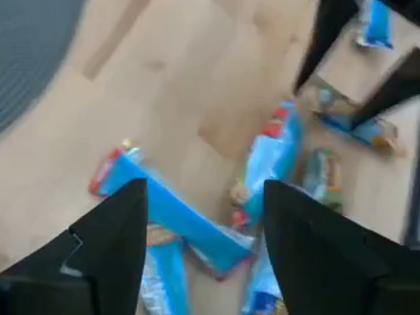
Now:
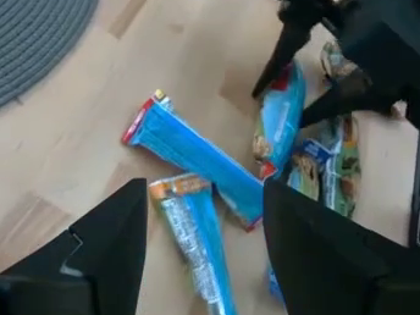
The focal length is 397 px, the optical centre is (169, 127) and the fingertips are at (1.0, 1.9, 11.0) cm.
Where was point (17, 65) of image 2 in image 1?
out of view
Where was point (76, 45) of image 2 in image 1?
[45, 89]
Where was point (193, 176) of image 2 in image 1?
[162, 227]
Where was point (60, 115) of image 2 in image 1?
[25, 164]
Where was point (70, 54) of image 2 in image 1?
[38, 98]
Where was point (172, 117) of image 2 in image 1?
[142, 168]
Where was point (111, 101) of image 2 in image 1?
[81, 149]
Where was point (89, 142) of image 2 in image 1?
[58, 188]
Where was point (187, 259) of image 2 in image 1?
out of view
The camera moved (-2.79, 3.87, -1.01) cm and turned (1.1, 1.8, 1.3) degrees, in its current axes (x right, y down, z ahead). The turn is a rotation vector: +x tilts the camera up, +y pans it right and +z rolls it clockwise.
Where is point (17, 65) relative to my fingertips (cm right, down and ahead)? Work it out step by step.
Same point in image 1: out of view, so can't triangulate
Estimated depth ~ 25.4 cm
Right of the camera = (x - centre x) * depth / focal length = (17 - 169) * 25.4 / 397 = -9.7 cm
Down from the camera = (y - centre y) * depth / focal length = (65 - 127) * 25.4 / 397 = -4.0 cm
Offset = (right, down, depth) - fingertips = (-9.7, -4.0, 25.4) - (1.0, 1.9, 11.0) = (-10.7, -5.9, 14.4) cm
If I closed now, would that point be between the fingertips? no
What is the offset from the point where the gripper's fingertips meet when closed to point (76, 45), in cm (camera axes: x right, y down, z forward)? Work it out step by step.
Same point in image 1: (45, 89)
Lens distortion: small
Without the rotation = (45, 89) rotated by (-1.1, -1.8, -1.3) degrees = (31, 99)
Parallax in y = 99 - 45 = 54 px
Pixels from centre = 99 - 127 = -28 px
Depth = (focal length * move down - pixels from centre * move ahead) / parallax = (397 * 3.87 - (-28) * (-1.01)) / 54 = (1536.39 - 28.28) / 54 = 1508.11 / 54 = 27.9 cm
Right of the camera = (x - centre x) * depth / focal length = (76 - 169) * 27.9 / 397 = -6.5 cm
Down from the camera = (y - centre y) * depth / focal length = (45 - 127) * 27.9 / 397 = -5.8 cm
Offset = (right, down, depth) - fingertips = (-6.5, -5.8, 27.9) - (1.0, 1.9, 11.0) = (-7.5, -7.7, 16.9) cm
If I closed now, would that point be between the fingertips? no
